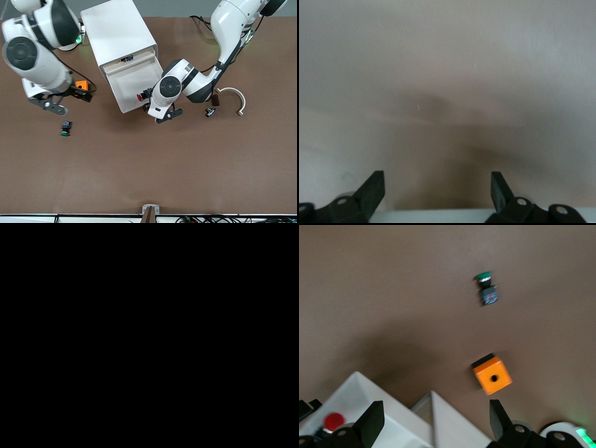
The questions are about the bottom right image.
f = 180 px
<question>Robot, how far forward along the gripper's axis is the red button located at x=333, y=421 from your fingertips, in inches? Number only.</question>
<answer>6.7</answer>
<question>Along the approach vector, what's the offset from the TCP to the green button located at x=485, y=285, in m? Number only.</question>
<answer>0.312</answer>
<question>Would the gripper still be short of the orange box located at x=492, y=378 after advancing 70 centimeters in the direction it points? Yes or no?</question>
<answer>no</answer>
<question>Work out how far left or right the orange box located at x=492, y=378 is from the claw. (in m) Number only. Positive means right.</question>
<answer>0.135</answer>
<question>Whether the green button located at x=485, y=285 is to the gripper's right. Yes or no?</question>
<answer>yes</answer>
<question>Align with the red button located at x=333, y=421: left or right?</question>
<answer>left</answer>
